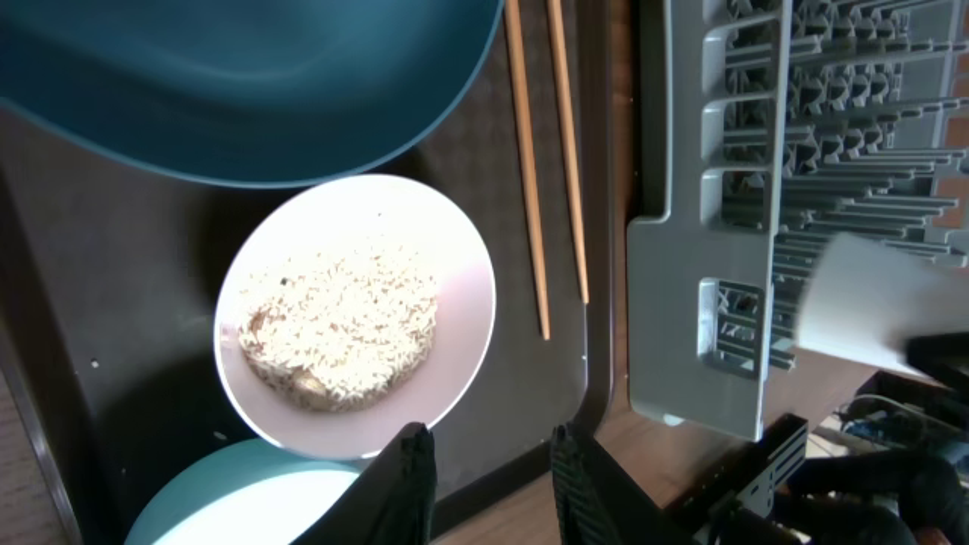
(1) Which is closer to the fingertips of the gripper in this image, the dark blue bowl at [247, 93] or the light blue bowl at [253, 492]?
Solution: The light blue bowl.
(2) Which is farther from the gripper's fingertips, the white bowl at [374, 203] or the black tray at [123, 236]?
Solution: The black tray.
